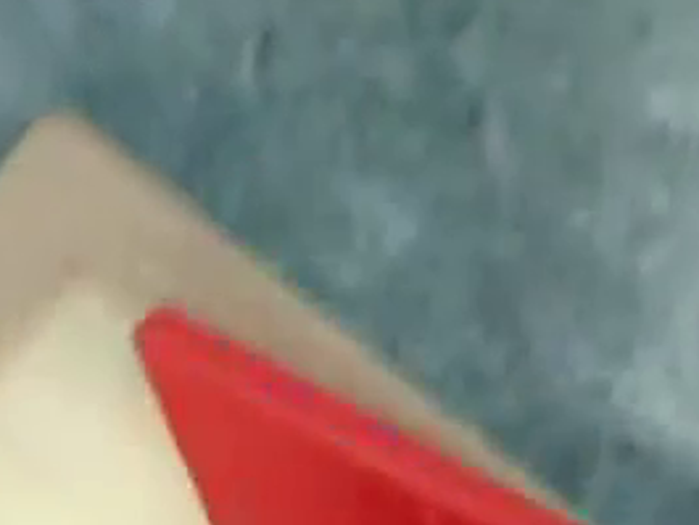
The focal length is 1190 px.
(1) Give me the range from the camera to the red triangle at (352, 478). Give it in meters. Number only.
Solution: 0.119
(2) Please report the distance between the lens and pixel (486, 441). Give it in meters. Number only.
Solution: 0.130
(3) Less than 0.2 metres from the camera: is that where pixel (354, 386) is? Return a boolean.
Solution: true
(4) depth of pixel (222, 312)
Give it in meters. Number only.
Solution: 0.124
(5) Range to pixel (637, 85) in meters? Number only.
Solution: 0.125
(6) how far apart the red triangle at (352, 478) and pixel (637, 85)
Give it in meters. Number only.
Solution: 0.051
